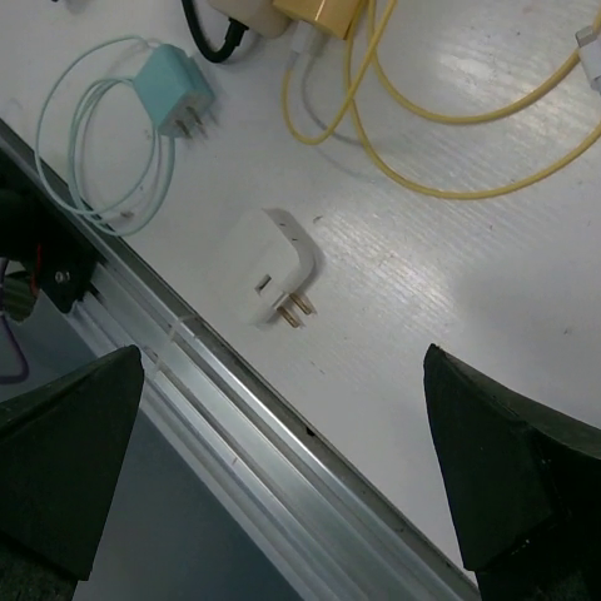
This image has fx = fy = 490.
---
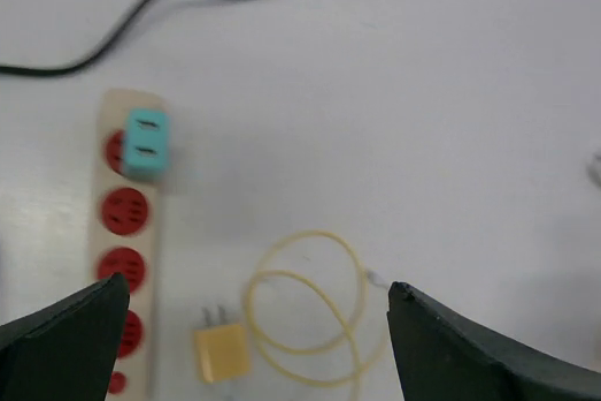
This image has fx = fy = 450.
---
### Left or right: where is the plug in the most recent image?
left

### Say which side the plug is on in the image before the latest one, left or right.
left

